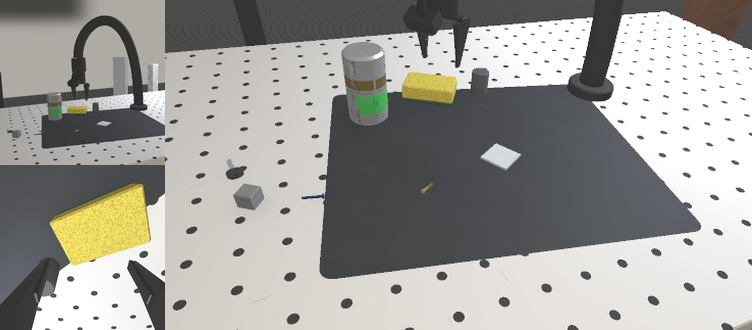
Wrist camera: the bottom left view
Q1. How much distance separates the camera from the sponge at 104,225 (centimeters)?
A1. 12.5

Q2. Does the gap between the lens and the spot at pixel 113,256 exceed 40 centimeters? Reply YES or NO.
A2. NO

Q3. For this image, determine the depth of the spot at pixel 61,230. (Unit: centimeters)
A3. 12.7

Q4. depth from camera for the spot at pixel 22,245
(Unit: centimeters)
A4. 17.0

